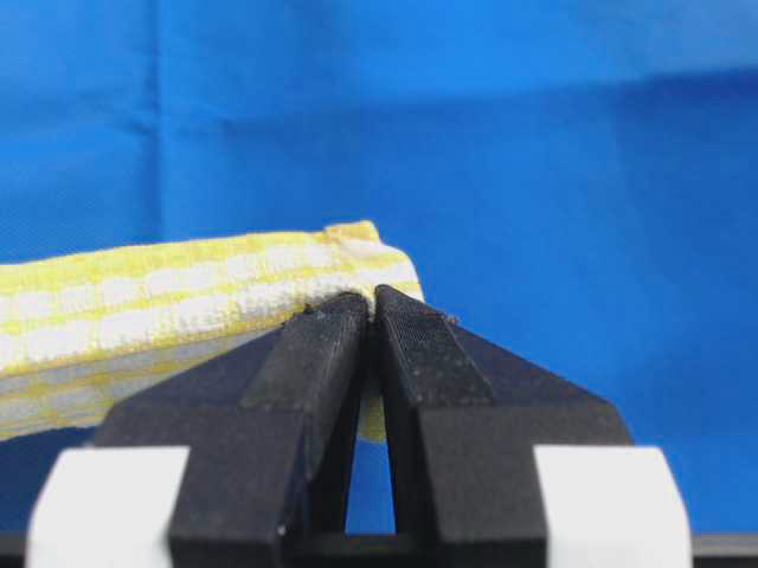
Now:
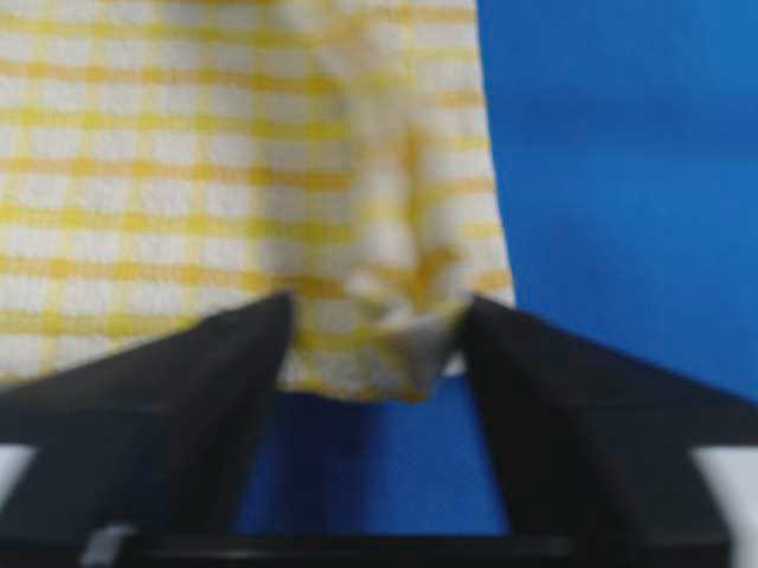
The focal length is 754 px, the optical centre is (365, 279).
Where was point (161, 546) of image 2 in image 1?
on the gripper
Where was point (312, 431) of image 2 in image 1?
out of view
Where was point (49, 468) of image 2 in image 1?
on the gripper
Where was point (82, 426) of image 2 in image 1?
on the gripper
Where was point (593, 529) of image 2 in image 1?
on the gripper
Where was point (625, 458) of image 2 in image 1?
on the gripper
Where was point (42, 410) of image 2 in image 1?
on the gripper
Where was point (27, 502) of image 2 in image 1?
on the gripper
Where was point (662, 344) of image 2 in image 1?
out of view
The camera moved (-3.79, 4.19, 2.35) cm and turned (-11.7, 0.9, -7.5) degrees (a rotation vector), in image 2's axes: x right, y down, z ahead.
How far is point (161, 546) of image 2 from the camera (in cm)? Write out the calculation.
Same point in image 1: it moves with the camera, so can't triangulate
Depth by eye ≈ 9.5 cm
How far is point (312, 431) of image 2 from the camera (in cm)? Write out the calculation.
Same point in image 1: out of view, so can't triangulate
Depth by eye ≈ 17.7 cm
